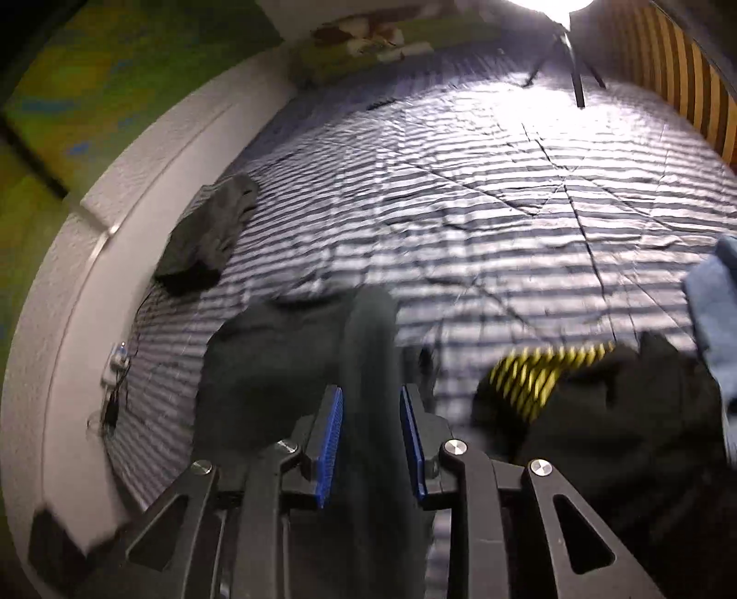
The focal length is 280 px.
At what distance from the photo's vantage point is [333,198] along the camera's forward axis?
1.326 feet

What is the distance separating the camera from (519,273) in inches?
8.92

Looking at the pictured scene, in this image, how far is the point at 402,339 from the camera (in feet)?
0.820

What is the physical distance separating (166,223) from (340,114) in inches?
25.81

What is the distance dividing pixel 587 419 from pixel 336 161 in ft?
1.757

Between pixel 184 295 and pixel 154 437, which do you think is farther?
pixel 184 295

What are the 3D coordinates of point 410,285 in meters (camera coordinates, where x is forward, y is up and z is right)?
(0.272, 0.030, 0.039)

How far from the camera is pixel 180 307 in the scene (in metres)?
0.494

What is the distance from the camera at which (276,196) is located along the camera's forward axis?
0.510 metres

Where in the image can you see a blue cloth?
(713, 300)

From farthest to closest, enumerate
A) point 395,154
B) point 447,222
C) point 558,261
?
1. point 395,154
2. point 447,222
3. point 558,261

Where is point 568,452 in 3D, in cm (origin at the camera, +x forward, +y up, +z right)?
(11.6, -7.6, 11.1)

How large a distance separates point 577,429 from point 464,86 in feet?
2.192

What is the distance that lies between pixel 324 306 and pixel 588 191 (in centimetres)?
32.0

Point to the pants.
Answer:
(276, 360)

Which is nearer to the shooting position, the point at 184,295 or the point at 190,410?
the point at 190,410

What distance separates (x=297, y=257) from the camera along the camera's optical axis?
1.221ft

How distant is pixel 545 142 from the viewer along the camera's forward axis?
281 mm

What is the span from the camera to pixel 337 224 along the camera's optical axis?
14.55 inches
